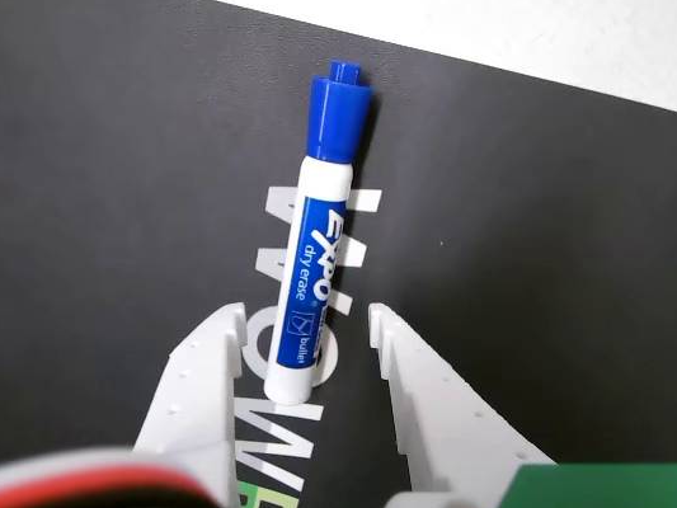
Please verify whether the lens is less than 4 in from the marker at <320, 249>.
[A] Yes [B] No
[B]
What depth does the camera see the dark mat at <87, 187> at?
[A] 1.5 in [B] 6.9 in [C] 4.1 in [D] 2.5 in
[B]
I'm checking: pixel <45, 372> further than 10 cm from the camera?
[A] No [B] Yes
[B]
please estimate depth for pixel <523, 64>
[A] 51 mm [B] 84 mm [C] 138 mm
[C]
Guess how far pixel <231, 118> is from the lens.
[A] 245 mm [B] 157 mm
[B]
